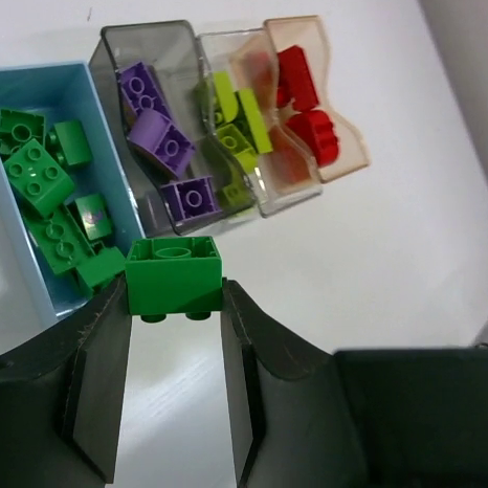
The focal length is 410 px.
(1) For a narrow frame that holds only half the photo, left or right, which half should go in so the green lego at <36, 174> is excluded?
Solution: right
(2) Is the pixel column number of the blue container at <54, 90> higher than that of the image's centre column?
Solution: no
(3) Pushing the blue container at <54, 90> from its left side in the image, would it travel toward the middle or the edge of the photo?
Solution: the middle
